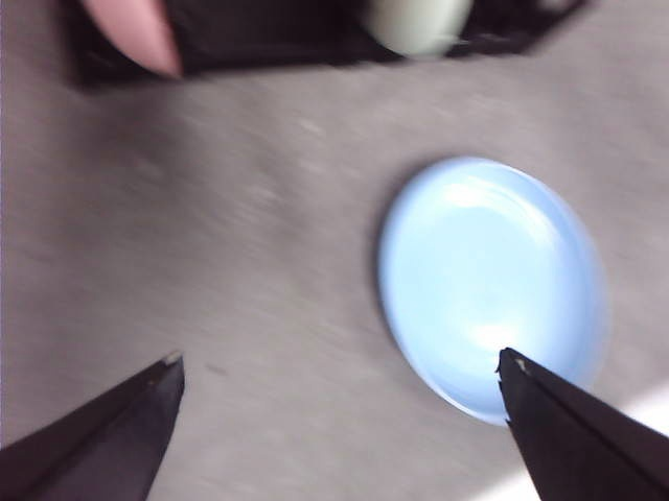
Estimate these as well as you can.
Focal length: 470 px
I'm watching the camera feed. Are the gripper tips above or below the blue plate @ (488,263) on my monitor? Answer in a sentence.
The gripper tips appear below the blue plate @ (488,263) in the 2D image.

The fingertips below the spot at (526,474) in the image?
No.

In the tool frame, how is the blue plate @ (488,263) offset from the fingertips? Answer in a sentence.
Move the gripper 11.9 centimeters to the right, 7.5 centimeters down and 25.8 centimeters forward.

